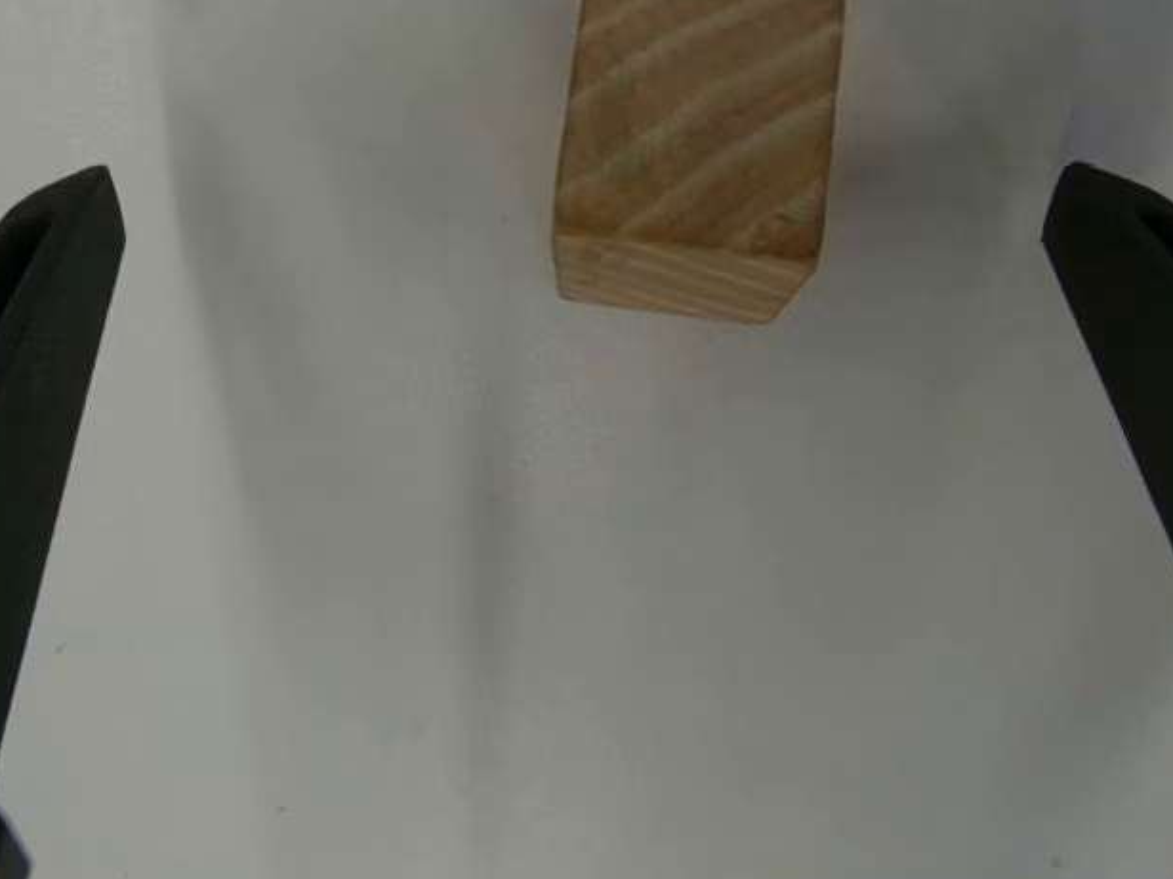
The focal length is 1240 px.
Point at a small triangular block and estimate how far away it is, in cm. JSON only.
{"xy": [704, 109], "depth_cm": 11.7}
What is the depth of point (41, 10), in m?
0.140
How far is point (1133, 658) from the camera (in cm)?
16.3
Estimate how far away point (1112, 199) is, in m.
0.116
